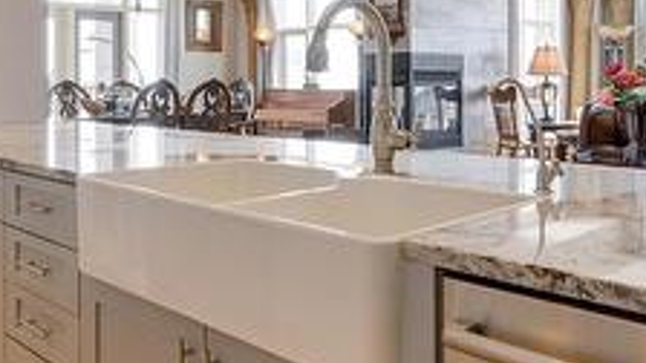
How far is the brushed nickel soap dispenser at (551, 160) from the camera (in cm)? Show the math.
Endpoints: (550, 131), (548, 197)
Real size ≈ 14.4 cm
Size in the image = √((550 - 548)² + (197 - 131)²) = 66 px
Focal length ≈ 740 px
Distance from the camera = focal length · real size / size in the image = 740 · 14.4 / 66 = 161.5 cm
